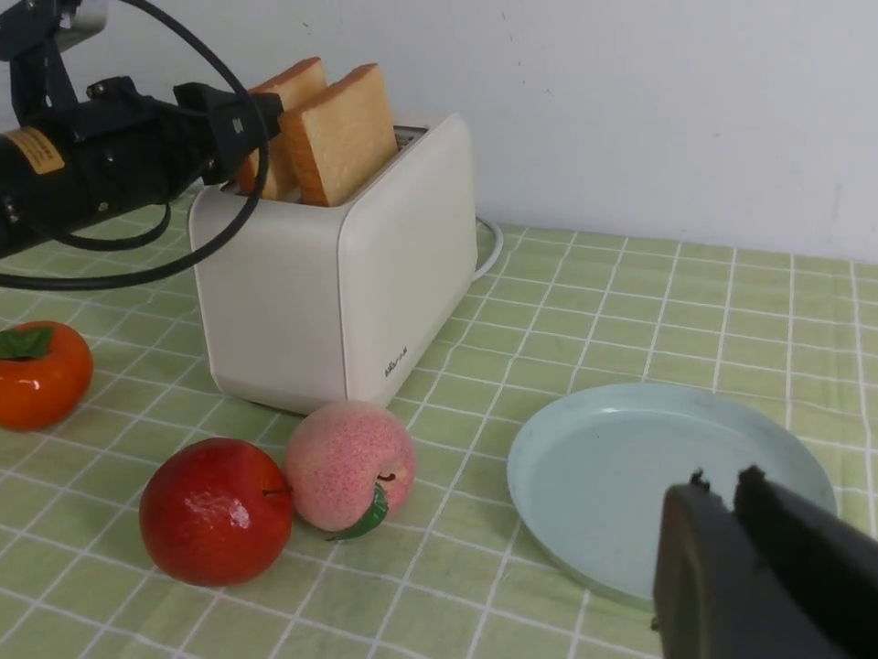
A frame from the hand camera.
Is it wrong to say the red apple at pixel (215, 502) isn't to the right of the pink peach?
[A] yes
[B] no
B
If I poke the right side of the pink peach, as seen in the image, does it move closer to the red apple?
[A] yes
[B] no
A
